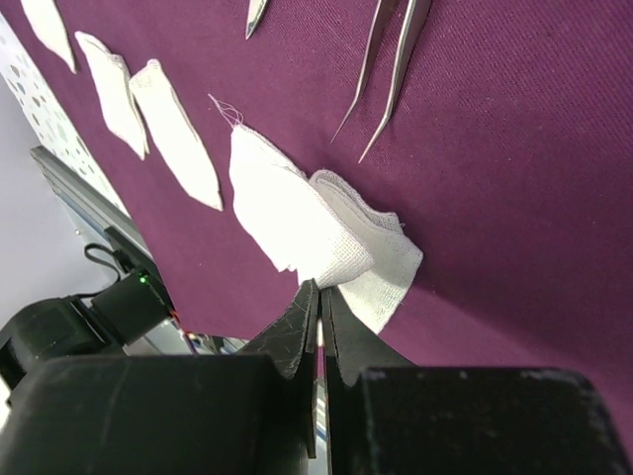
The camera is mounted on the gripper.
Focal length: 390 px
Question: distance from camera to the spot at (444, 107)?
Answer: 10.0 centimeters

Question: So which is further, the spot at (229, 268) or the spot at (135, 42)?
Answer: the spot at (229, 268)

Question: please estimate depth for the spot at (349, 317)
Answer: 10.5 centimeters

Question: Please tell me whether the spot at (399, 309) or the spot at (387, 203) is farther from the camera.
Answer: the spot at (399, 309)

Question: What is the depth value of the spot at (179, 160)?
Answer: 22.5 centimeters

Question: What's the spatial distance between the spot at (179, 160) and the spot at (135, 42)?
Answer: 6.3 centimeters

